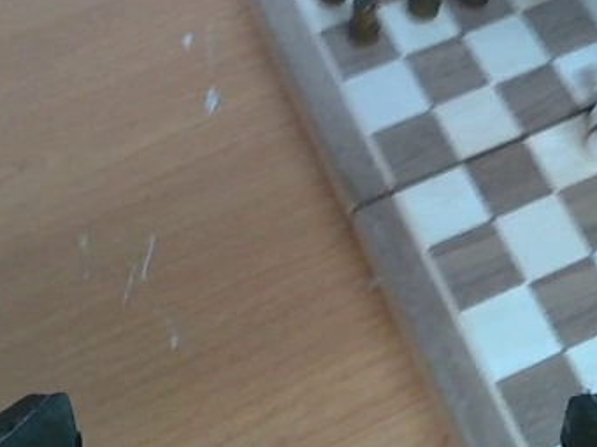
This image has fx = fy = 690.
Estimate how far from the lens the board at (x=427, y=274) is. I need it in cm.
approximately 28.3 centimetres
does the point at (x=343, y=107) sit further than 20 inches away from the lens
no
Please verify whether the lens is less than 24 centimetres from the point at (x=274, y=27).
no
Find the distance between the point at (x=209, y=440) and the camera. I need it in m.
approximately 0.293 metres
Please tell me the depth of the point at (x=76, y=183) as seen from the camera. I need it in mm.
approximately 335 millimetres
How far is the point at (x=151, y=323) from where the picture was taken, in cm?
approximately 31.1 centimetres
